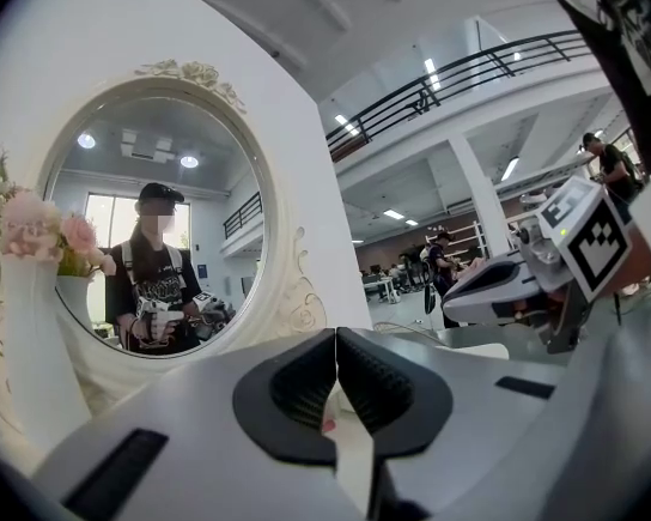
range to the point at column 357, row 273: 0.73 m
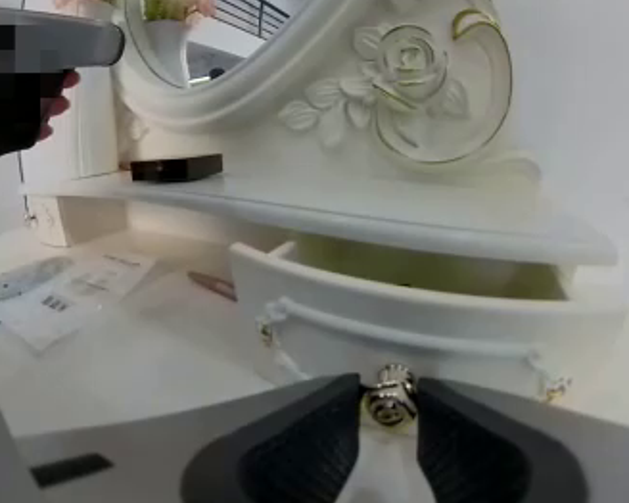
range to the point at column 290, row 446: 0.07 m
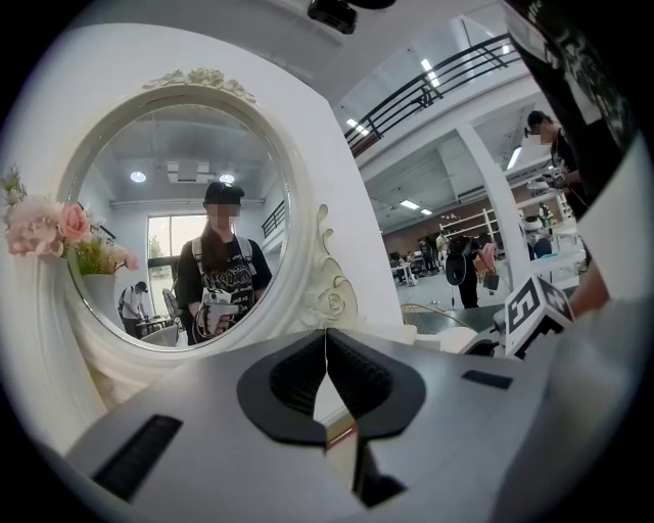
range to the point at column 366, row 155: 2.43 m
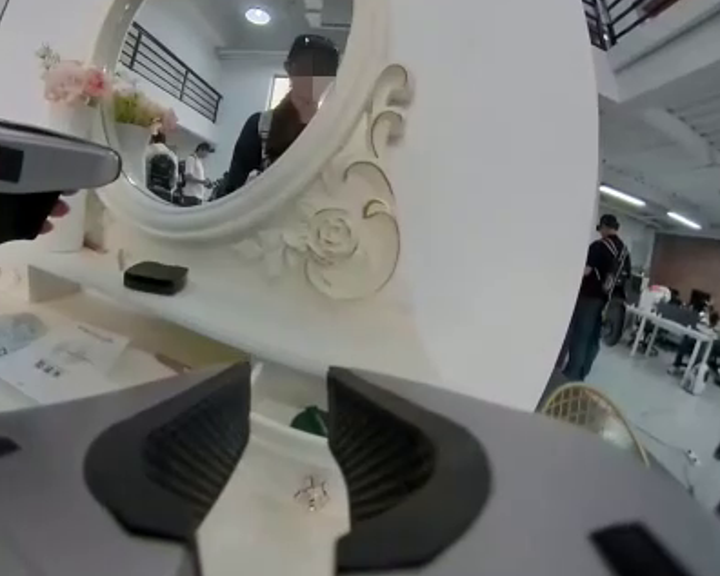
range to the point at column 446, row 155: 0.33 m
